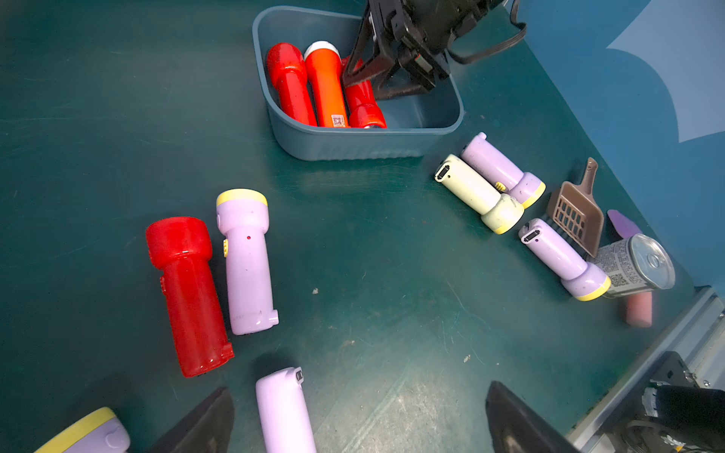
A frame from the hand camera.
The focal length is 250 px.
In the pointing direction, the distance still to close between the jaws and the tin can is 8 in.
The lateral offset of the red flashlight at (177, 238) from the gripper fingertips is 6 in left.
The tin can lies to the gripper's right.
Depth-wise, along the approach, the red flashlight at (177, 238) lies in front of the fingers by 5 in.
